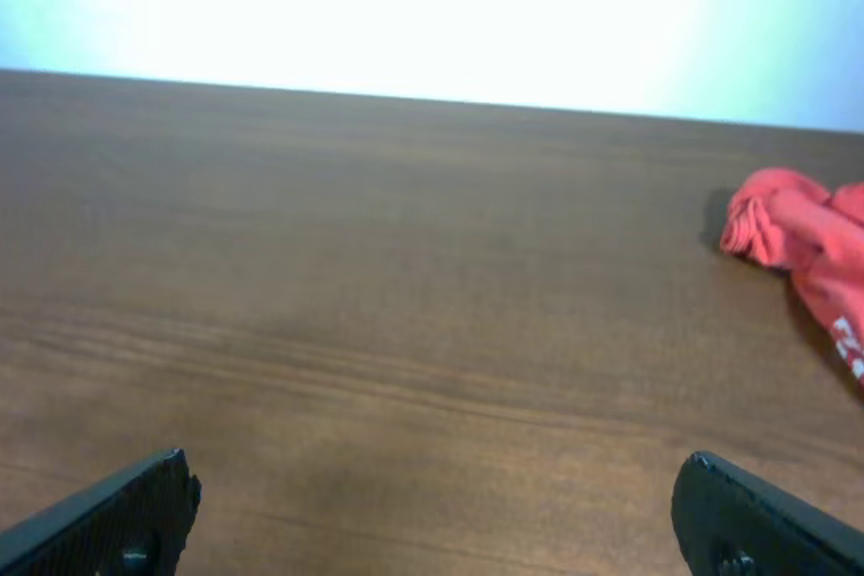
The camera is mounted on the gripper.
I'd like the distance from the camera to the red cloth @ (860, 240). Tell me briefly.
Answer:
Approximately 32.7 cm.
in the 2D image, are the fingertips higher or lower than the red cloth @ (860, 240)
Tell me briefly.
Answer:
The fingertips are lower in the 2D image.
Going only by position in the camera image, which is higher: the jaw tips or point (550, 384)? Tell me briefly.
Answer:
Point (550, 384) is higher in the camera image.
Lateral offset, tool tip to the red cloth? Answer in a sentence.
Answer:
It's 26.9 cm to the right.
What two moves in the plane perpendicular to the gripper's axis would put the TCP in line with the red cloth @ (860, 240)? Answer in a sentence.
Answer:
Go 26.9 cm to the right and 3.8 cm down.
